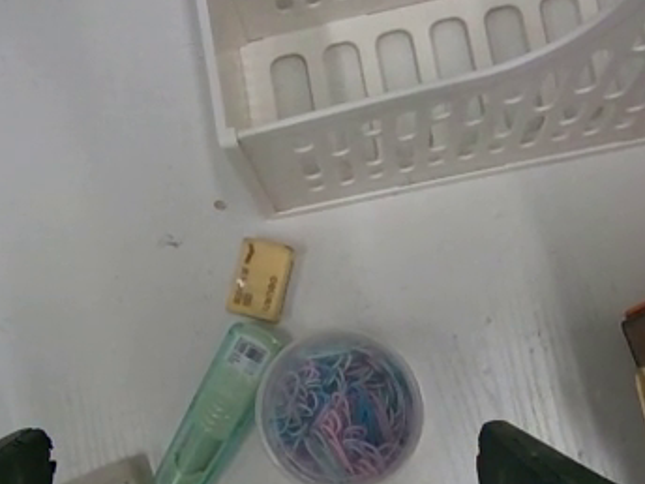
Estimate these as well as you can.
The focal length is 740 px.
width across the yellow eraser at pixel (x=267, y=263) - 22 mm
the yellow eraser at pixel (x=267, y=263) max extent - 32 mm
